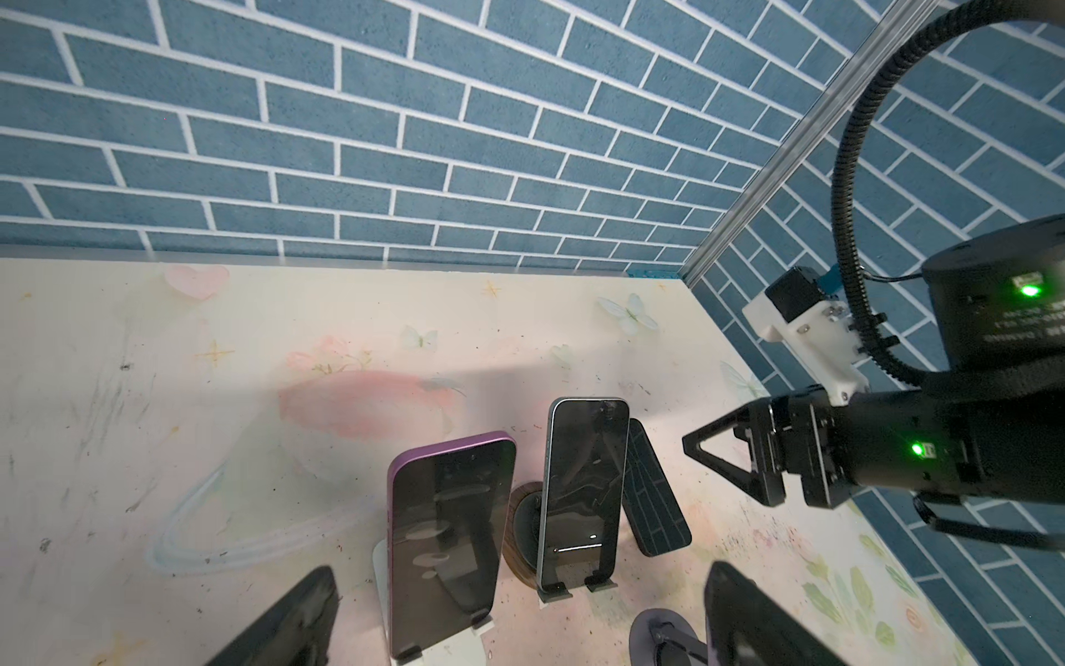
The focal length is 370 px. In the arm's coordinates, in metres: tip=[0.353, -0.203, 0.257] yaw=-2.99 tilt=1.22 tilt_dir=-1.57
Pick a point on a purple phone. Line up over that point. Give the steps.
Purple phone: at (449, 479)
Going straight down, the gripper lands at: (406, 651)
Gap right in the picture ≈ -0.004 m
Gap up in the picture ≈ 0.058 m
Picture right, in the arm's axes = (cos(yaw), sin(yaw)) = (cos(-2.99), sin(-2.99)) = (-0.989, -0.151)
Picture up, in the arm's axes = (-sin(yaw), cos(yaw)) = (0.151, -0.989)
Move = gap right × picture right + gap up × picture up = -0.004 × (-0.989, -0.151) + 0.058 × (0.151, -0.989) = (0.013, -0.057) m
Goal = tip + move = (0.353, -0.203) + (0.013, -0.057) = (0.366, -0.260) m
Length of the move = √(0.013² + (-0.057)²) = 0.058 m
Lined up already (within 0.02 m)? 0.058 ≥ 0.02, so no
